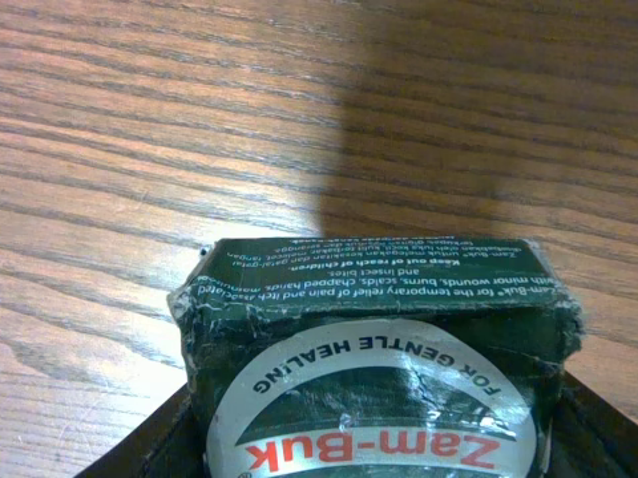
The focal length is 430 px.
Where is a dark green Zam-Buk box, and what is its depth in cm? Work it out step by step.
Position in the image: (379, 347)
Opposite edges: (185, 357), (565, 357)
Size in pixels = 565 - 185 = 380 px
Physical size: about 6.0 cm
Distance = focal length * physical size / size in pixels = 430 * 6.0 / 380 = 6.8 cm
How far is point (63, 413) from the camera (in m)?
0.164
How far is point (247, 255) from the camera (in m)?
0.079
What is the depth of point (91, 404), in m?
0.163
